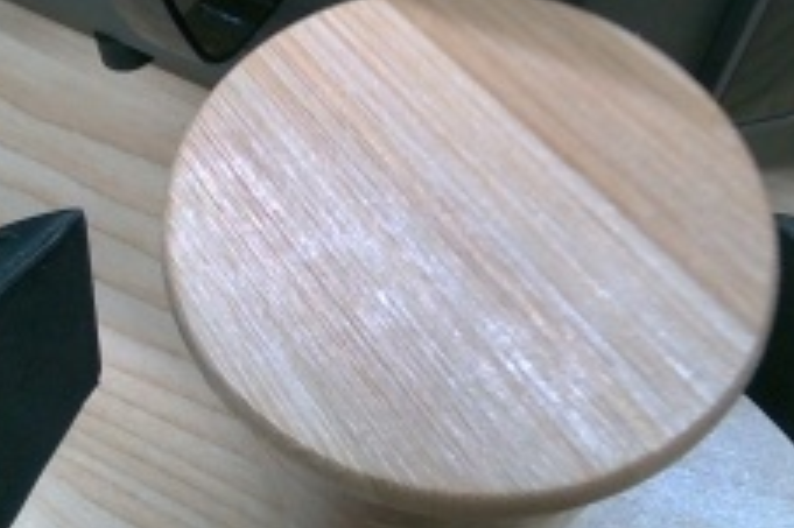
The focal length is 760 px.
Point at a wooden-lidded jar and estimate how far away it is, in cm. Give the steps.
Pixel: (470, 246)
Edge pixels: (166, 253), (774, 253)
Span in pixels = 774 - 166 = 608 px
Real span ≈ 6.2 cm
Distance from the camera = focal length * real span / span in pixels = 760 * 6.2 / 608 = 7.8 cm
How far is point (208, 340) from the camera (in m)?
0.073
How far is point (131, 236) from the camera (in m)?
0.177
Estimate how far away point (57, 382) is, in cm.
8.4
